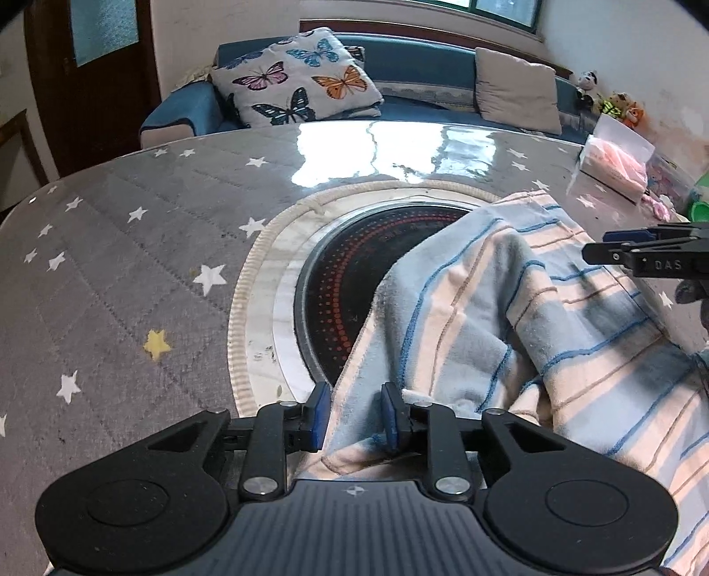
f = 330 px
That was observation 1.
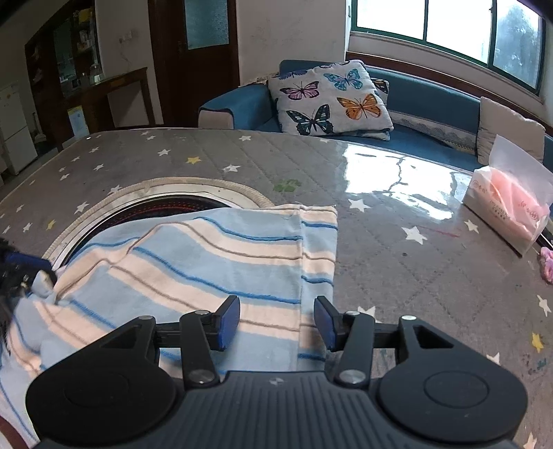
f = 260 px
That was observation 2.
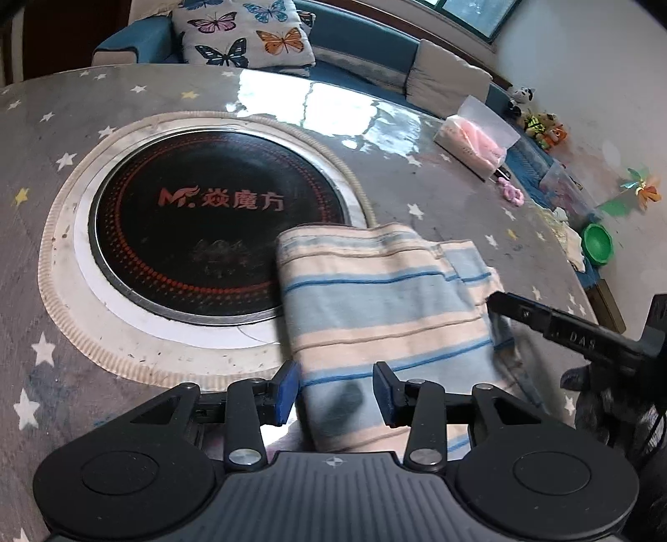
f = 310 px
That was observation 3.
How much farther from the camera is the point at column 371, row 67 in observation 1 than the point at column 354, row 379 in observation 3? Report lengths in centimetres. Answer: 115.6
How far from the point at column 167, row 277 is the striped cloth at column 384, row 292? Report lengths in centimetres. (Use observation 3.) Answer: 15.5
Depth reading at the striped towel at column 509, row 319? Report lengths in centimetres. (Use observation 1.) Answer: 18.3
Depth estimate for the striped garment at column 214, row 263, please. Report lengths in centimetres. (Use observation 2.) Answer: 21.1
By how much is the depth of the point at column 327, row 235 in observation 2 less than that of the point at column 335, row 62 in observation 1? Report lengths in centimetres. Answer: 86.2
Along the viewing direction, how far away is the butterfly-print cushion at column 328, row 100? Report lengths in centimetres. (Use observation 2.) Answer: 118.9
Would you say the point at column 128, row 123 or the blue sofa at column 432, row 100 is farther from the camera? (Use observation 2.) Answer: point at column 128, row 123
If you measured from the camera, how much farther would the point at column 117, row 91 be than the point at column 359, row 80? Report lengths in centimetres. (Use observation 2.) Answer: 81.4
